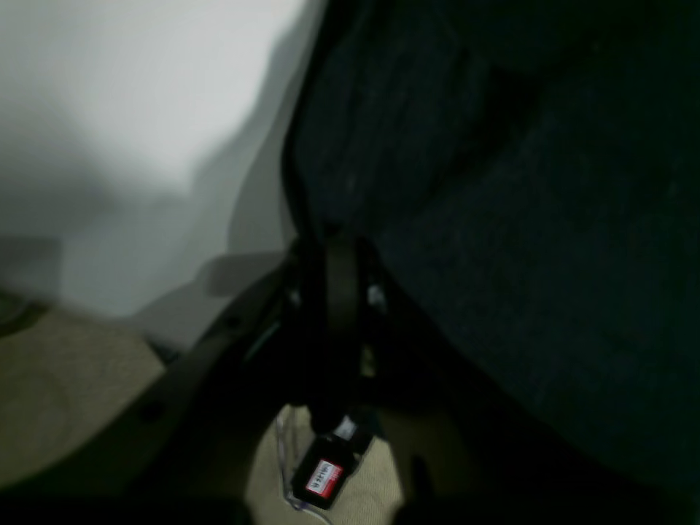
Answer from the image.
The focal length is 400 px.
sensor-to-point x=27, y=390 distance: 72.1 centimeters
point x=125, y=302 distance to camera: 11.9 centimeters
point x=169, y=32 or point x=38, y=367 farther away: Point x=38, y=367
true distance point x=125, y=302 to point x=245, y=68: 8.0 centimeters
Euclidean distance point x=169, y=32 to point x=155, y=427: 10.4 centimeters
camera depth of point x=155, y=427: 5.7 centimeters
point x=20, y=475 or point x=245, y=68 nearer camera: Point x=245, y=68
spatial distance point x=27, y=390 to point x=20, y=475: 17.3 centimeters
